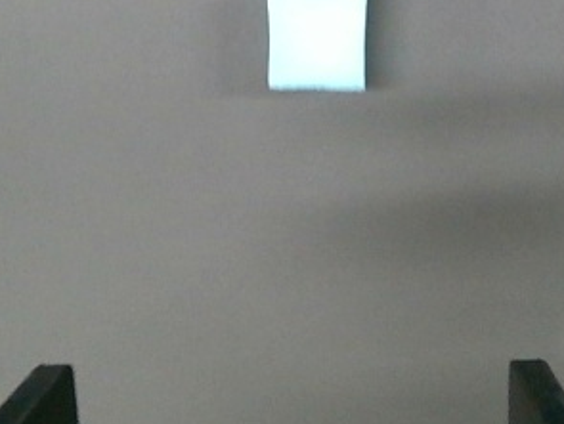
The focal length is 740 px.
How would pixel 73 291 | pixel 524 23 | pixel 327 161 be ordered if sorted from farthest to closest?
pixel 73 291, pixel 327 161, pixel 524 23

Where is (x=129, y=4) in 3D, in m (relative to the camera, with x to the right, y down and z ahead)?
(-0.101, -0.138, 0.488)

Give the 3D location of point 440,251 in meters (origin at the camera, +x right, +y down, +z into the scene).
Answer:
(0.113, 0.027, 0.525)

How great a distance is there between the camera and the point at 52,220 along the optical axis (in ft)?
1.78

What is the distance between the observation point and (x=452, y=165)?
1.653ft

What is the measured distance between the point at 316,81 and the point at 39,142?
0.21 meters

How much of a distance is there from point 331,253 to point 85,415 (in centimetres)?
23.1

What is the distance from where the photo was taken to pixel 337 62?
1.416ft

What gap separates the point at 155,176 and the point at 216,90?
0.08m

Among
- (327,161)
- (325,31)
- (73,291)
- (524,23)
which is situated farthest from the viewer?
(73,291)

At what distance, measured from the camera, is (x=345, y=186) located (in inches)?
20.32

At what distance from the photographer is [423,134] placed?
0.50 m

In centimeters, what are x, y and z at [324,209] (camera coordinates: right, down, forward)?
(3.0, -0.3, 52.3)

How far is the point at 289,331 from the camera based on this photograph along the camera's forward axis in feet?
1.82

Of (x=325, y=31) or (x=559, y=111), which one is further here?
(x=559, y=111)

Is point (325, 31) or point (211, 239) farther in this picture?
point (211, 239)

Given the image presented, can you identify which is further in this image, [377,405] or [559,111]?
[377,405]

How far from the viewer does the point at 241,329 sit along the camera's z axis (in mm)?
559

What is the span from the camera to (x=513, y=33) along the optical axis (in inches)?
18.51

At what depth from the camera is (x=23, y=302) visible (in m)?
0.57

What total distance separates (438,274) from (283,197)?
0.406 ft

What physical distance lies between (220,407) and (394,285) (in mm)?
164

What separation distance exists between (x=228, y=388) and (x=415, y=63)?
0.916 feet
